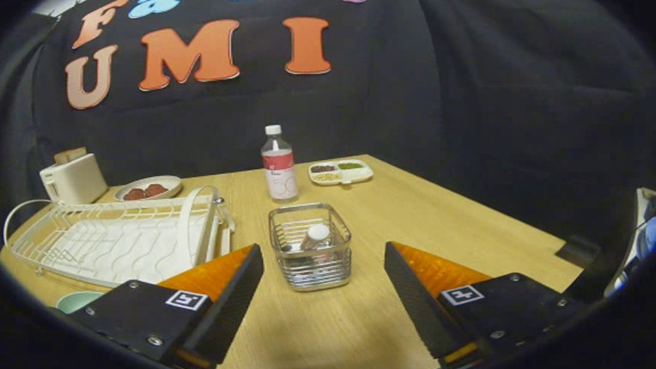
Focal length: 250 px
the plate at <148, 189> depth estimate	54 centimetres.
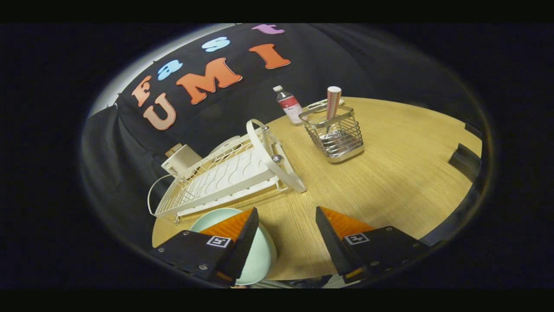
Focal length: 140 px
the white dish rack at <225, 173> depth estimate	39 centimetres.
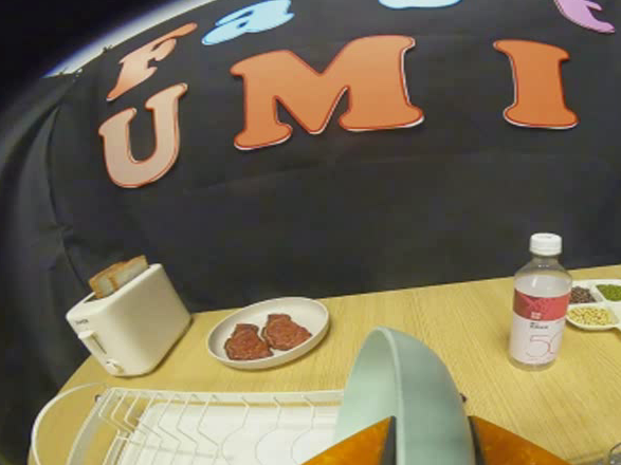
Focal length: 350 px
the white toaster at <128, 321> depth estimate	47 centimetres.
